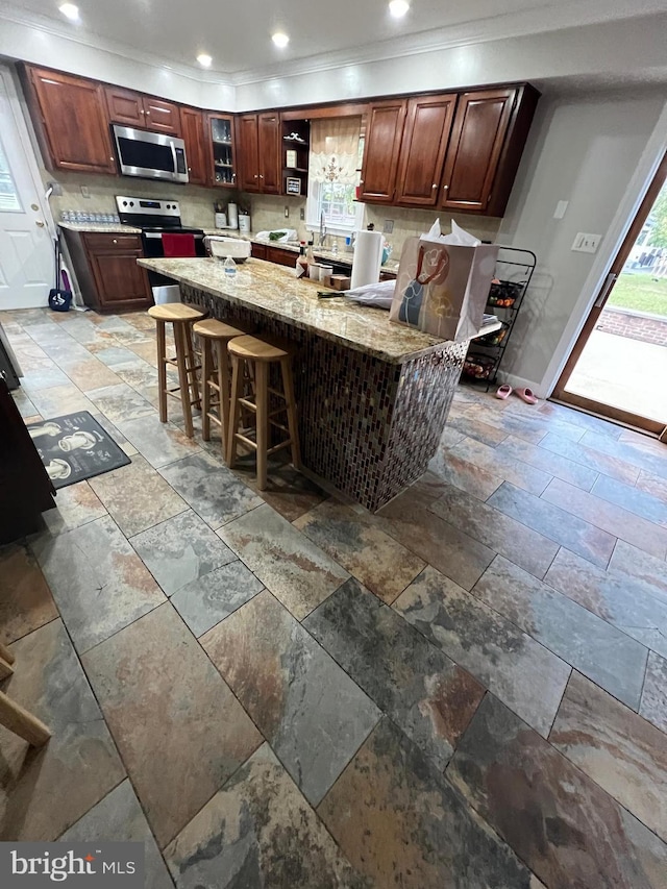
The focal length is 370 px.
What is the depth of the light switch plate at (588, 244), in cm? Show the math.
Endpoints: (573, 241), (599, 244)
Physical size ~ 20.9 cm
Apparent size = sqrt((599 - 573)**2 + (244 - 241)**2) = 26 px
Depth = focal length * physical size / apparent size = 370 * 20.9 / 26 = 297.4 cm
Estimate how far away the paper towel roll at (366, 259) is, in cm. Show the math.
Endpoints: (366, 229), (359, 287)
Physical size ~ 29.6 cm
Apparent size = sqrt((366 - 359)**2 + (287 - 229)**2) = 58 px
Depth = focal length * physical size / apparent size = 370 * 29.6 / 58 = 188.8 cm
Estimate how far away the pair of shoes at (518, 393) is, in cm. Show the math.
Endpoints: (496, 391), (537, 398)
Physical size ~ 39.4 cm
Apparent size = sqrt((537 - 496)**2 + (398 - 391)**2) = 42 px
Depth = focal length * physical size / apparent size = 370 * 39.4 / 42 = 347.1 cm
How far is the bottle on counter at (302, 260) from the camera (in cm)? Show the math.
Endpoints: (301, 242), (301, 278)
Physical size ~ 22.8 cm
Apparent size = 278 - 242 = 36 px
Depth = focal length * physical size / apparent size = 370 * 22.8 / 36 = 234.3 cm
